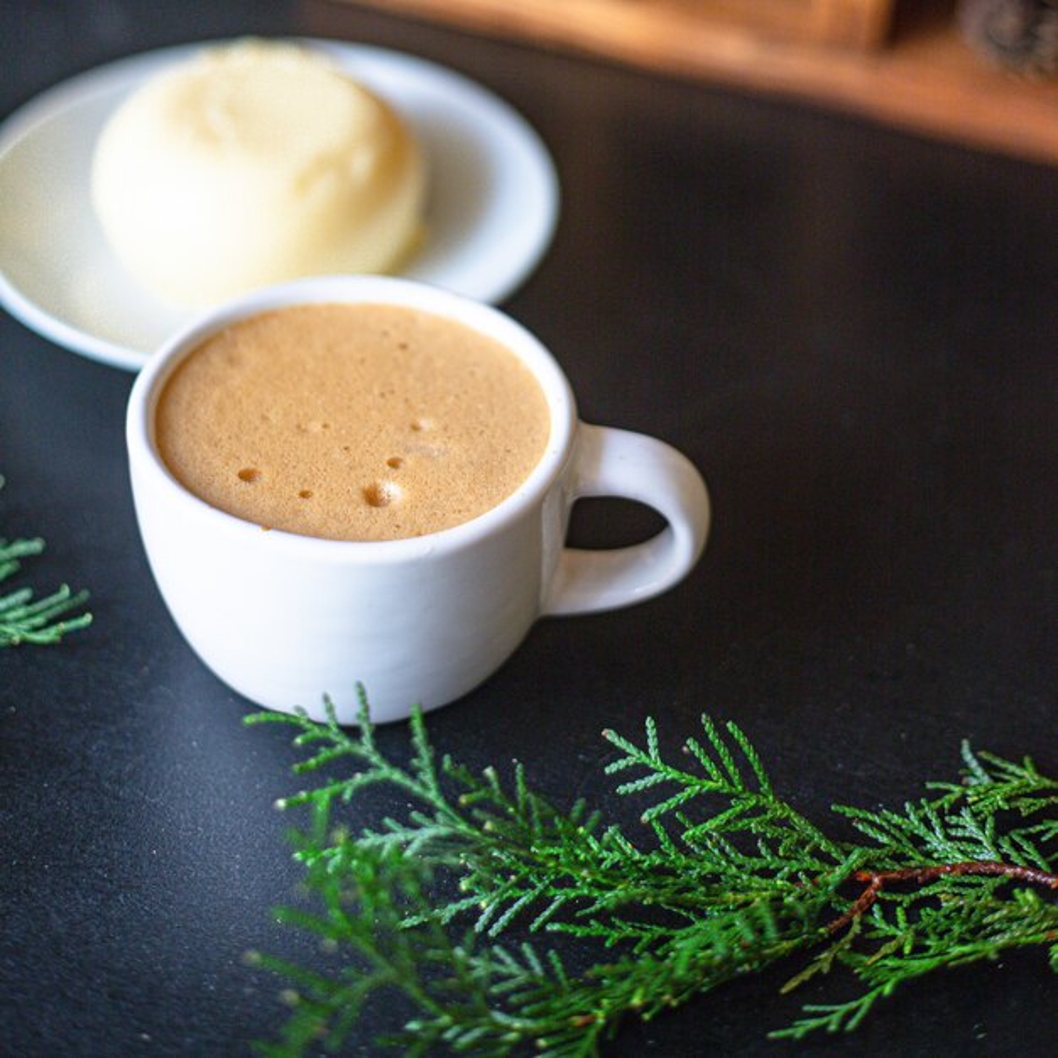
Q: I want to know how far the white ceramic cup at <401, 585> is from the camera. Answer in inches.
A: 16.8 in
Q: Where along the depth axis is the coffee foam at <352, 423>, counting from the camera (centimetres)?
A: 45.4 cm
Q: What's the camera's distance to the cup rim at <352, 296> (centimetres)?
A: 47.8 cm
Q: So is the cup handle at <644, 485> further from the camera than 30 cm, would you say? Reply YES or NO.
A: YES
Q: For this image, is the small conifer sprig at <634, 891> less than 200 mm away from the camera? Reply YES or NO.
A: NO
